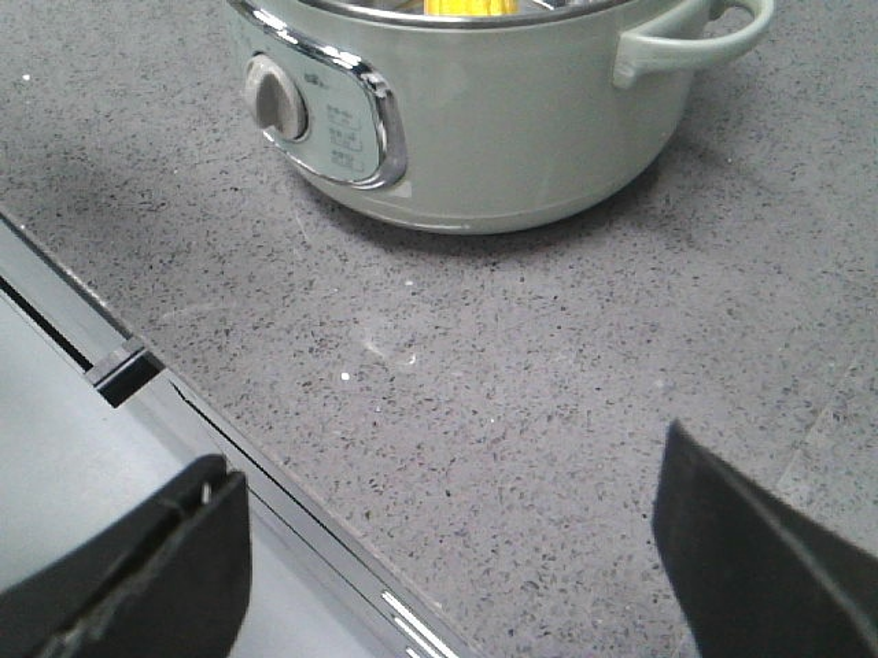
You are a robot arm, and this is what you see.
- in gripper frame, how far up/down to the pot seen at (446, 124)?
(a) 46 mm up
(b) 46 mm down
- a
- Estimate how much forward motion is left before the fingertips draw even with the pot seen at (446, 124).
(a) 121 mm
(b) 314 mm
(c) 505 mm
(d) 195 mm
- d
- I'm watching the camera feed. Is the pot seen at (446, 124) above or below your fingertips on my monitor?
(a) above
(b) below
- a
